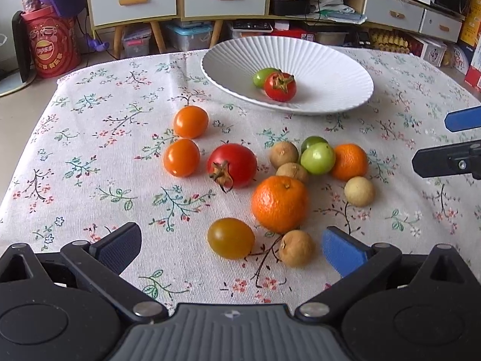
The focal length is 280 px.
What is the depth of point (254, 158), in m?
0.234
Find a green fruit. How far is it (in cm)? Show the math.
Position in the image: (319, 157)
Endpoints: (307, 170), (330, 147)
Apparent size = √((330 − 307)² + (170 − 147)²) = 33 px
Actual size ≈ 2.7 cm
Distance from the camera = focal length × actual size / apparent size = 280 × 2.7 / 33 = 22.9 cm
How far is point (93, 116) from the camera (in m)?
0.311
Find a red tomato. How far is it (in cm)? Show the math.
Position in the image: (232, 163)
Endpoints: (215, 148), (249, 183)
Apparent size = √((249 − 215)² + (183 − 148)²) = 49 px
Actual size ≈ 3.9 cm
Distance from the camera = focal length × actual size / apparent size = 280 × 3.9 / 49 = 22.3 cm
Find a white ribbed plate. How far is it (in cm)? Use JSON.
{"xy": [331, 82], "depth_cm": 34.3}
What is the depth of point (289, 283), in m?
0.176
